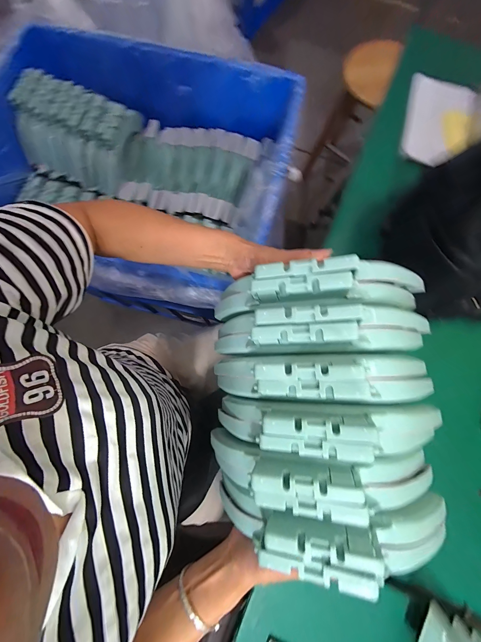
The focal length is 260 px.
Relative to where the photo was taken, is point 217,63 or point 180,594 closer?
point 180,594

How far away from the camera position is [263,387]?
253 mm

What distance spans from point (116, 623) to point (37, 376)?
199 millimetres

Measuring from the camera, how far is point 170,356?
1.980 feet

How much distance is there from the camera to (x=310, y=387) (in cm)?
24.3

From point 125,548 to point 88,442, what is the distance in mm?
96

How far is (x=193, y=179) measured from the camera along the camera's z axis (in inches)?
30.07

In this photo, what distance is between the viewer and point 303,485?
0.242 meters

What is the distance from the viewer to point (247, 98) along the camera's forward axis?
0.626m

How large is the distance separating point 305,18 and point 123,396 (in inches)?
81.44

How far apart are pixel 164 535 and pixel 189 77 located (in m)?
0.883

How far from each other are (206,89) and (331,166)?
2.980ft

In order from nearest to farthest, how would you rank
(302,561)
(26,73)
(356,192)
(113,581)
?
1. (113,581)
2. (302,561)
3. (356,192)
4. (26,73)

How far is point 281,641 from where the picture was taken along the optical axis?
364 mm

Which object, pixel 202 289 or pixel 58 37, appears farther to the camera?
pixel 58 37

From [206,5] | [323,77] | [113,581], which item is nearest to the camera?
[113,581]

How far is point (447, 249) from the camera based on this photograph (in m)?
0.350

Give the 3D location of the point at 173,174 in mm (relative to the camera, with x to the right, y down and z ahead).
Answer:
(-190, -410, 704)

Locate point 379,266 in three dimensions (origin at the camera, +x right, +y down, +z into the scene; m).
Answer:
(0.144, -0.058, 0.276)

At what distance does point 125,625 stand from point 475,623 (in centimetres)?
47.2

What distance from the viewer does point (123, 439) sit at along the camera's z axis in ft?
0.814

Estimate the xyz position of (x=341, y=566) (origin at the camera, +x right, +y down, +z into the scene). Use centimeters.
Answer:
(8.4, 20.4, 22.8)

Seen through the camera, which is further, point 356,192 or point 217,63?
point 217,63
